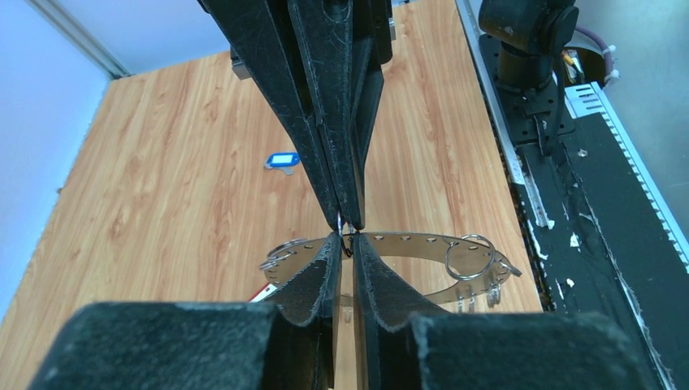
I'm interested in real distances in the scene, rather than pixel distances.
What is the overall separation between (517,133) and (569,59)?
145mm

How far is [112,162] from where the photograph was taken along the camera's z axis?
60.8 centimetres

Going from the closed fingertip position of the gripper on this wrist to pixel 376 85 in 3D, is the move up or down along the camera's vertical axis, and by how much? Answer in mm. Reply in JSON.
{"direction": "up", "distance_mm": 71}

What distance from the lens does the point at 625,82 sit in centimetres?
42.4

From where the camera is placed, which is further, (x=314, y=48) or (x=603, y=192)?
(x=603, y=192)

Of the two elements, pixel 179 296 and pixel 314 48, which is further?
pixel 179 296

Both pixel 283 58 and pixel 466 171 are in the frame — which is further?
pixel 466 171

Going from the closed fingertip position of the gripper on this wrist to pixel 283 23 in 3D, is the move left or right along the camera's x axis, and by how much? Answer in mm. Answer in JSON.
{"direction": "left", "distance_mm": 20}

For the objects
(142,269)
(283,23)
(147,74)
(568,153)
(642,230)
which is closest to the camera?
(283,23)

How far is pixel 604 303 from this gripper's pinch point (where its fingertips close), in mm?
302

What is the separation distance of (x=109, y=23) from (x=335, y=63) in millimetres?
805

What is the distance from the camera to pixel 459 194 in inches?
16.14

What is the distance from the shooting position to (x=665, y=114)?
0.392m

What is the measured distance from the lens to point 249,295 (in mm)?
418

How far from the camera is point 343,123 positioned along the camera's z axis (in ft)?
0.405

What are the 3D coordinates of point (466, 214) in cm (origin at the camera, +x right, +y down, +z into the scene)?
(13.1, 1.9, 39.6)

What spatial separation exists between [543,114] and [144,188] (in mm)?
582

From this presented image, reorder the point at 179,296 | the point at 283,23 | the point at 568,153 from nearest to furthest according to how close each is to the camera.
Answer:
the point at 283,23, the point at 568,153, the point at 179,296

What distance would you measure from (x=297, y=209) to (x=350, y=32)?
359mm

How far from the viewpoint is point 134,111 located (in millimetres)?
663

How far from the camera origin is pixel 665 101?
39.8 centimetres

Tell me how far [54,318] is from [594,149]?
721mm

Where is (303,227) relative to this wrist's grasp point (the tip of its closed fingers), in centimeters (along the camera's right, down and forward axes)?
(-5.8, 2.0, 29.4)

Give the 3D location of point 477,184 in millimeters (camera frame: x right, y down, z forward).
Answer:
(148, -16, 410)

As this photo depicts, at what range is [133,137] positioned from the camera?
2.051ft

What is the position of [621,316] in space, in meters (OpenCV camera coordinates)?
(0.244, 0.107, 0.312)

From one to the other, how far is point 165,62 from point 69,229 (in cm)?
41.8
